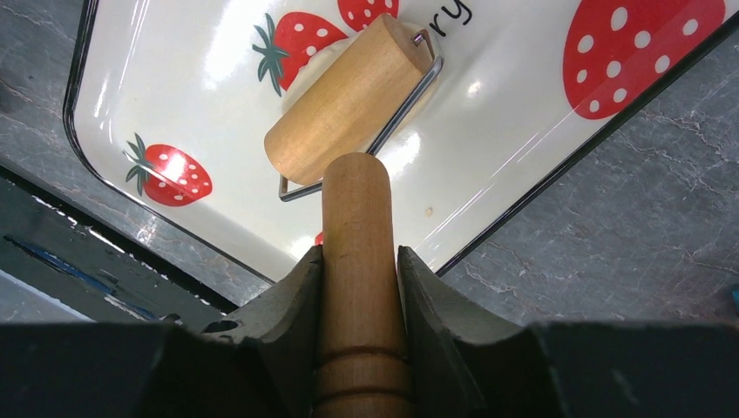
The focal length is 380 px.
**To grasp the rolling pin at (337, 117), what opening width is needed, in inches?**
Approximately 1.5 inches.

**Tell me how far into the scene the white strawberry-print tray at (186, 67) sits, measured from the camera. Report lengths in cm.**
Approximately 22.5 centimetres.

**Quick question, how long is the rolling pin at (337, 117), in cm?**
Approximately 9.7 centimetres.

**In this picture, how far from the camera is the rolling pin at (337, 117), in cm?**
Approximately 18.5 centimetres.

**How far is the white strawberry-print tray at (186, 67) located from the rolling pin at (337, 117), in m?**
Approximately 0.111 metres.

